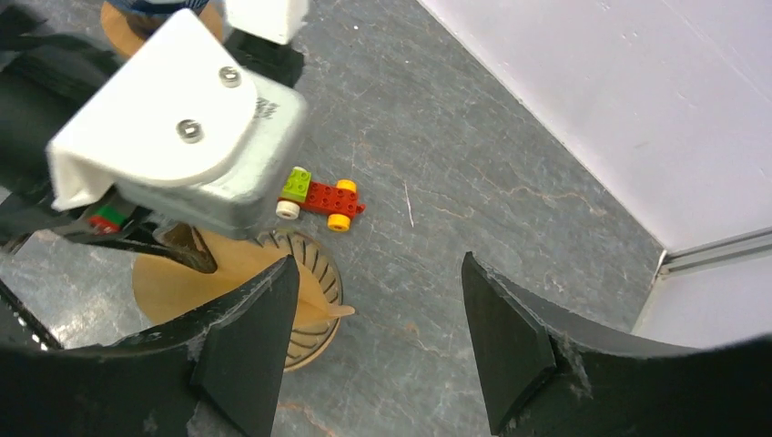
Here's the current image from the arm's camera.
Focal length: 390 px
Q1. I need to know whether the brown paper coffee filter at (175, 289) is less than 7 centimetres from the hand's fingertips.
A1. no

